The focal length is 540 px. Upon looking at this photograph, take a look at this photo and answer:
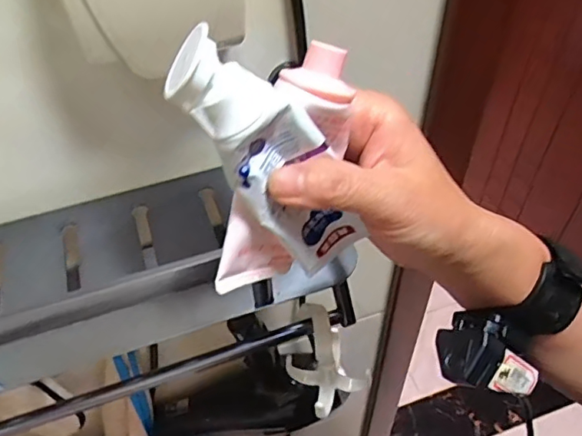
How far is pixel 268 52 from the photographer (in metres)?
0.378

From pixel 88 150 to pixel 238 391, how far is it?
1.172ft

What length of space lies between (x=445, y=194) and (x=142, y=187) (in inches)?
9.19

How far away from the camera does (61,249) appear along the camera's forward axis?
0.376 metres

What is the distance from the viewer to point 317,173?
0.757ft

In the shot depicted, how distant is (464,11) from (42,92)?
0.351 meters

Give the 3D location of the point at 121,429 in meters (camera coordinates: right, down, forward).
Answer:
(-0.199, 0.248, 0.629)

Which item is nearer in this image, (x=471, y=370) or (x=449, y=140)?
(x=471, y=370)

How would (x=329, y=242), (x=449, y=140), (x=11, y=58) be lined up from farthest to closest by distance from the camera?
1. (x=449, y=140)
2. (x=11, y=58)
3. (x=329, y=242)

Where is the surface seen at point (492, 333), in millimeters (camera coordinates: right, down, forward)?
(118, 67, 312)

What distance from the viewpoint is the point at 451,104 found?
0.580 meters

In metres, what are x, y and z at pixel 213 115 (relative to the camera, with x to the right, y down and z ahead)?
(-0.029, -0.038, 0.201)

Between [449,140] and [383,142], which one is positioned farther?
[449,140]

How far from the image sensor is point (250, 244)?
10.21 inches

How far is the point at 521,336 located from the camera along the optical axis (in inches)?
12.98

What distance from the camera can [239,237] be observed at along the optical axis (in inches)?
9.85

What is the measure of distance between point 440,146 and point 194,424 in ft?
1.473

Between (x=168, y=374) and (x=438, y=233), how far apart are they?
0.238 metres

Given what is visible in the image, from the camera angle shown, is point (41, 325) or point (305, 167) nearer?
point (305, 167)

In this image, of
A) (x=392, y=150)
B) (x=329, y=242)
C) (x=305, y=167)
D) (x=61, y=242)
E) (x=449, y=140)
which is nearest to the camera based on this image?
(x=305, y=167)

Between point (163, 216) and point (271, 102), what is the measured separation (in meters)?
0.230

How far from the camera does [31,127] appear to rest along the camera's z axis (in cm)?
36.2

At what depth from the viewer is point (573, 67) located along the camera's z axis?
4.355 ft
